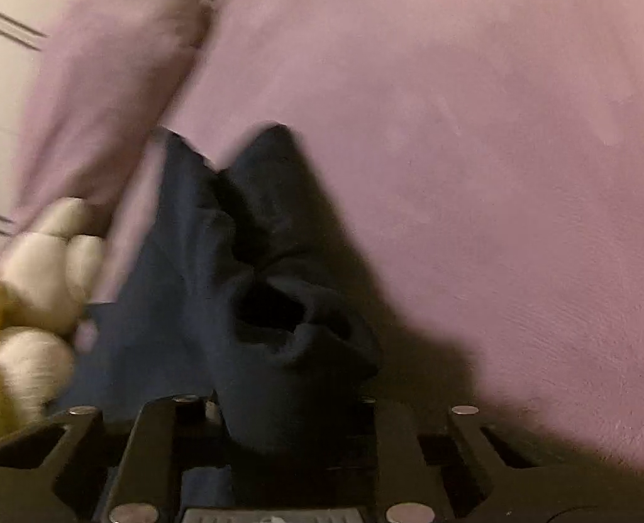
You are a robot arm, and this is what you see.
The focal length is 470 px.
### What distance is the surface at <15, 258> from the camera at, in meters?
0.56 m

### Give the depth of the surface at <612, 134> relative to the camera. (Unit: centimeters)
14 cm

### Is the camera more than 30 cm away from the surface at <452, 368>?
No

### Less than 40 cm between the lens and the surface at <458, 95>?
Yes

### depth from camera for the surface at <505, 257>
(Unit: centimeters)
15 cm

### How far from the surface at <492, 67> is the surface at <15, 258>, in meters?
0.63 m

